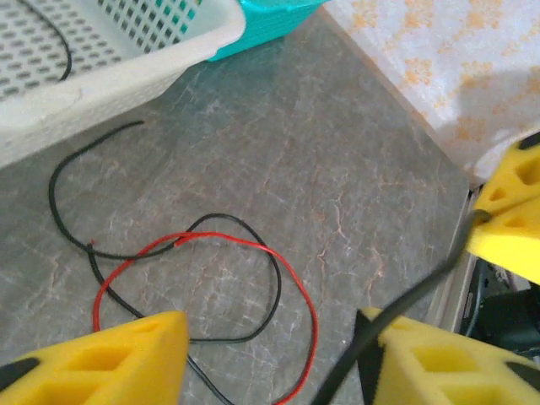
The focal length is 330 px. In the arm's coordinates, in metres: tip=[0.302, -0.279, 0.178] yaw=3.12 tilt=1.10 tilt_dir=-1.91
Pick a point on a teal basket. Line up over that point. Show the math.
Teal basket: pixel (283, 18)
Going straight down, the gripper lands at: (142, 373)
Error right in the picture ~ 0.072 m
Error up in the picture ~ 0.363 m
Picture right, in the arm's axes = (cos(yaw), sin(yaw)) = (cos(3.12), sin(3.12)) = (-1.000, 0.022)
Picture up, in the arm's axes = (-sin(yaw), cos(yaw)) = (-0.022, -1.000)
Move = error right * picture right + error up * picture up = 0.072 * (-1.000, 0.022) + 0.363 * (-0.022, -1.000) = (-0.080, -0.361) m
Goal = tip + move = (0.302, -0.279) + (-0.080, -0.361) = (0.222, -0.640) m
Length of the move = sqrt((-0.080)**2 + (-0.361)**2) = 0.370 m
Already lined up (within 0.02 m)? 0.370 >= 0.02, so no
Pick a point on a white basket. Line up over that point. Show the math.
White basket: pixel (132, 46)
Going straight down, the gripper lands at: (142, 373)
Error right in the picture ~ -0.068 m
Error up in the picture ~ 0.273 m
Picture right, in the arm's axes = (cos(yaw), sin(yaw)) = (cos(3.12), sin(3.12)) = (-1.000, 0.022)
Picture up, in the arm's axes = (-sin(yaw), cos(yaw)) = (-0.022, -1.000)
Move = error right * picture right + error up * picture up = -0.068 * (-1.000, 0.022) + 0.273 * (-0.022, -1.000) = (0.062, -0.274) m
Goal = tip + move = (0.302, -0.279) + (0.062, -0.274) = (0.364, -0.553) m
Length of the move = sqrt(0.062**2 + (-0.274)**2) = 0.281 m
Already lined up (within 0.02 m)? 0.281 >= 0.02, so no
